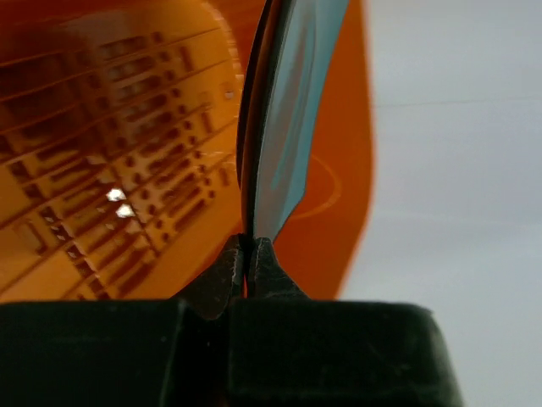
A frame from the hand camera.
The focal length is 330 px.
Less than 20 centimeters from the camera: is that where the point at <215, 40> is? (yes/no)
no
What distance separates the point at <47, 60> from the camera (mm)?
204
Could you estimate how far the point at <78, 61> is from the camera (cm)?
22.0
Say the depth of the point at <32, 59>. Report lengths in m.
0.198
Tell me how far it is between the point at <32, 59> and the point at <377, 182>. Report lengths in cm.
70.9
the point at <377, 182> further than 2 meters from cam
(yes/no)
no
